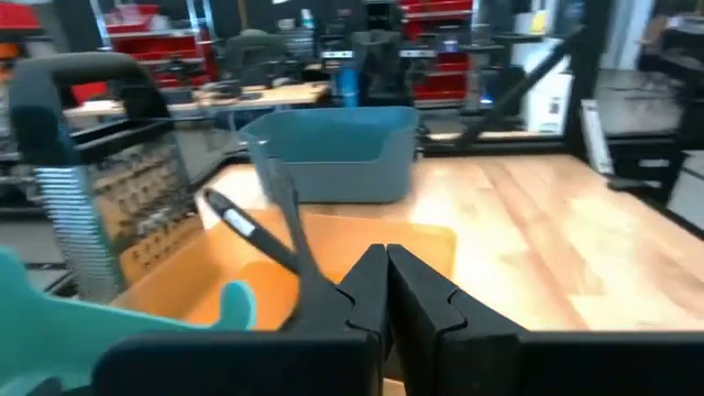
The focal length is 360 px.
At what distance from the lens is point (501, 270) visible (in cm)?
39.5

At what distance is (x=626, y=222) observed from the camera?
1.543 feet

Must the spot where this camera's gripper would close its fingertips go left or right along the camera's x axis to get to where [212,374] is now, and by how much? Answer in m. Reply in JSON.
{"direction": "left", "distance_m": 0.024}

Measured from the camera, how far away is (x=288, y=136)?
70.6 centimetres

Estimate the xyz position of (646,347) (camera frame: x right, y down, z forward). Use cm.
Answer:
(2.9, 1.4, 3.5)

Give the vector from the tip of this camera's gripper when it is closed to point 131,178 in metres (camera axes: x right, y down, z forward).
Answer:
(-0.199, -0.038, 0.189)

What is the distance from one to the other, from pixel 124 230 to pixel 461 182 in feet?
1.669

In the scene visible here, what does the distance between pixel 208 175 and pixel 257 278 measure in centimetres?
38.7

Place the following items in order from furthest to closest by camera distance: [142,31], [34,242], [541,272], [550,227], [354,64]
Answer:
1. [142,31]
2. [34,242]
3. [354,64]
4. [550,227]
5. [541,272]

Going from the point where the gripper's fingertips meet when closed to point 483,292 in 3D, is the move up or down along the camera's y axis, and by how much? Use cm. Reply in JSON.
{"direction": "down", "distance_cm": 7.3}

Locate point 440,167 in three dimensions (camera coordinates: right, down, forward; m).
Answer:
(0.168, -0.066, 0.698)

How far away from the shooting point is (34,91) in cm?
24.2

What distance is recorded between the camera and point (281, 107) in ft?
6.720

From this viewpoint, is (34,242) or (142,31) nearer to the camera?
(34,242)

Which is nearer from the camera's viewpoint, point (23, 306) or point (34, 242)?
point (23, 306)

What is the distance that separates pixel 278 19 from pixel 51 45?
2.381 metres

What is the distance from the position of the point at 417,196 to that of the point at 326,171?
6.11 inches

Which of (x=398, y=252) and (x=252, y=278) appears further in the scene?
(x=252, y=278)

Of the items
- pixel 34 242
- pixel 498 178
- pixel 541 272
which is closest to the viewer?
pixel 541 272

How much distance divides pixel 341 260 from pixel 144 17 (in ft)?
16.089

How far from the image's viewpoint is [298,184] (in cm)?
56.1

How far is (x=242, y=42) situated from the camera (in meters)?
2.948

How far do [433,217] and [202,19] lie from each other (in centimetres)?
457.3

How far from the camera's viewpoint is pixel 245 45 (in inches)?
115.62

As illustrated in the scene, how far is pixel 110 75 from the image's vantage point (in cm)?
29.7

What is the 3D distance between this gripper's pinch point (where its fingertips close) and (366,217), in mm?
416

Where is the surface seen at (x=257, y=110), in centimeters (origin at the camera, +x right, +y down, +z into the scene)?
(-61.5, -57.6, 225.4)
